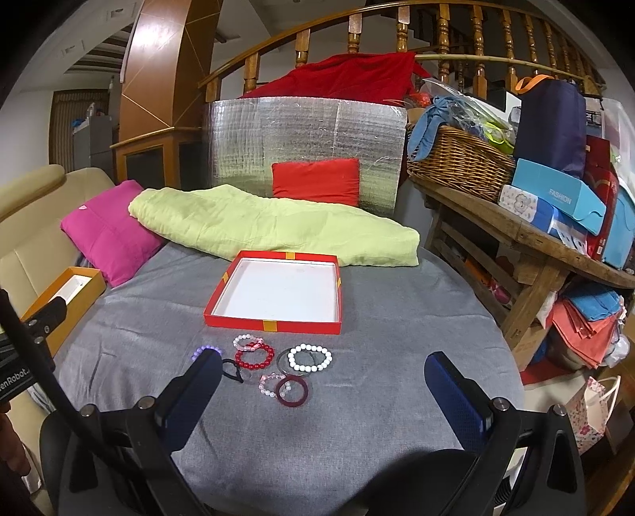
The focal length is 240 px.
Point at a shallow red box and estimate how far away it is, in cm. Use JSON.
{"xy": [268, 291], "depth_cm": 53.9}
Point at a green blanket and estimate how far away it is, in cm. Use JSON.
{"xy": [221, 221], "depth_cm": 65.2}
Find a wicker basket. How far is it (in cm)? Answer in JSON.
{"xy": [459, 162], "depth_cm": 64.8}
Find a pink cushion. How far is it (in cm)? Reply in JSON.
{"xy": [131, 244], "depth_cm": 56.0}
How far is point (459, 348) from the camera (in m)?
0.422
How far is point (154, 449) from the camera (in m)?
0.042
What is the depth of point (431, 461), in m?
0.231
